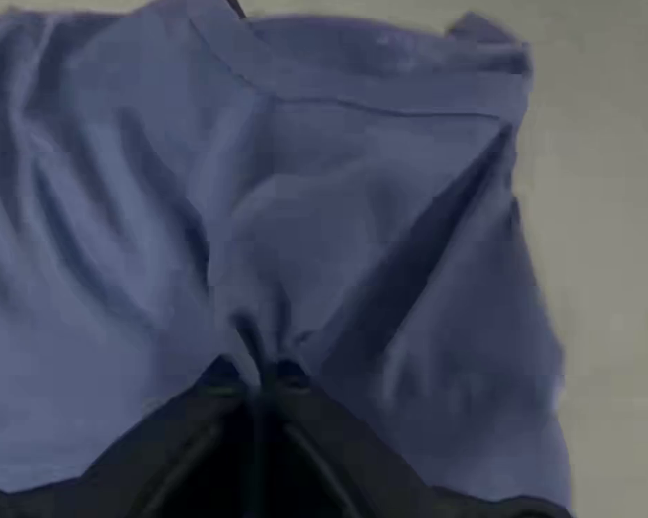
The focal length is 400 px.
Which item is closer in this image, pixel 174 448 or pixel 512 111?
pixel 174 448

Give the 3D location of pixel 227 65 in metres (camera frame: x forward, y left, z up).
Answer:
(0.143, 0.038, 0.078)

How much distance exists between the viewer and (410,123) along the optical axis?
14.4cm

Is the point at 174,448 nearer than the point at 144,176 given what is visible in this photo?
Yes

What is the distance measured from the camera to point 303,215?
0.439 ft

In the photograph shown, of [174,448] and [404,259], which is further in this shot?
[404,259]

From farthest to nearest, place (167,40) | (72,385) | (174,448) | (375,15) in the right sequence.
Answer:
1. (375,15)
2. (167,40)
3. (72,385)
4. (174,448)

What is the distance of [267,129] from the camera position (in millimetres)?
139

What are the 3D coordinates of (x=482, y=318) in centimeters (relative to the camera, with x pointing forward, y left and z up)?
(13.5, -5.6, -2.2)

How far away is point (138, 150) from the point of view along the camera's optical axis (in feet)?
0.45

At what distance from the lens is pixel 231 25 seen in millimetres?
146

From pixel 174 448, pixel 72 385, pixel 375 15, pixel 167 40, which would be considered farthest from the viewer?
pixel 375 15

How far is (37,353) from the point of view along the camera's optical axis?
123 millimetres

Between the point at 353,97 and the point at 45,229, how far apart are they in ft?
0.44

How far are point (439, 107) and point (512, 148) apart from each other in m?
0.04

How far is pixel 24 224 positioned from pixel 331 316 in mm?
127

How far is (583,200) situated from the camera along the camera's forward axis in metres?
0.15

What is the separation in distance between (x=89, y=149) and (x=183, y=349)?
8.8 centimetres

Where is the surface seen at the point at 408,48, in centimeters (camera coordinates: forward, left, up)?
(15.1, -3.9, 8.8)

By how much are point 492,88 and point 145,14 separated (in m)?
0.16

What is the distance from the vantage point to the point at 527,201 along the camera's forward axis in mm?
146

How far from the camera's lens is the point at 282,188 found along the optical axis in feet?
0.44

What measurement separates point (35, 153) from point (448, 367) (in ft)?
0.60
